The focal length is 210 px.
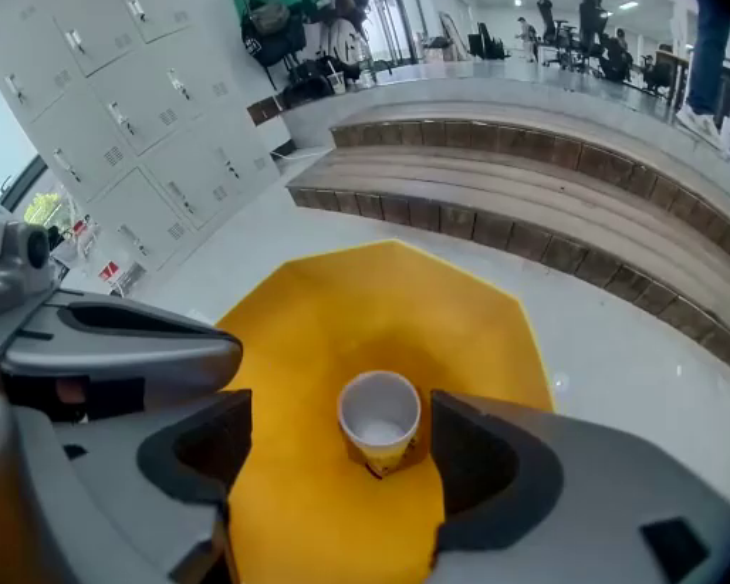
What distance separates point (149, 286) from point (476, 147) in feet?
5.383

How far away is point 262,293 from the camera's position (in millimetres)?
169

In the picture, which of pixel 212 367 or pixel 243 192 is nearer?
pixel 212 367

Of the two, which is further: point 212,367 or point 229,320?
point 229,320

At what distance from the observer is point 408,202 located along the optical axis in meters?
0.545

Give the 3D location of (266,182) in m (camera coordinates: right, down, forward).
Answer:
(-0.560, -0.643, 1.085)

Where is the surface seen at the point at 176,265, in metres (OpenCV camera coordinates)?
(-0.933, -0.138, 0.830)

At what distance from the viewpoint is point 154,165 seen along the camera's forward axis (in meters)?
0.585

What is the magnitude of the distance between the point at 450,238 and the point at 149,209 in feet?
3.932

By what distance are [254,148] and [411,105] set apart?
0.827m

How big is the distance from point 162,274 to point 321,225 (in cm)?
85.2

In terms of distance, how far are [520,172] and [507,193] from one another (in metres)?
0.133

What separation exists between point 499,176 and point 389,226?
13.31 inches

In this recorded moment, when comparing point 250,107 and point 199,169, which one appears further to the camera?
point 250,107

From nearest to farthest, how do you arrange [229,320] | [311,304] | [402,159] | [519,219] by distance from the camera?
[229,320], [311,304], [519,219], [402,159]

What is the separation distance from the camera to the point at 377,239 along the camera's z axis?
610 mm

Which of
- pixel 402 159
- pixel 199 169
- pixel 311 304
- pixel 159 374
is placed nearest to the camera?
pixel 159 374

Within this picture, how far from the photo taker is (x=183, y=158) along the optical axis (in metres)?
0.683

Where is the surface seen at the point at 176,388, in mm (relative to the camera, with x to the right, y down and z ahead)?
(-82, 44, 69)

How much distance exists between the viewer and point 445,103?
0.723m

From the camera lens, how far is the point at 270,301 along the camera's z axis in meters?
0.179

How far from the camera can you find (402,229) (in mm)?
609

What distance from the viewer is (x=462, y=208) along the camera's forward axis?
0.471m
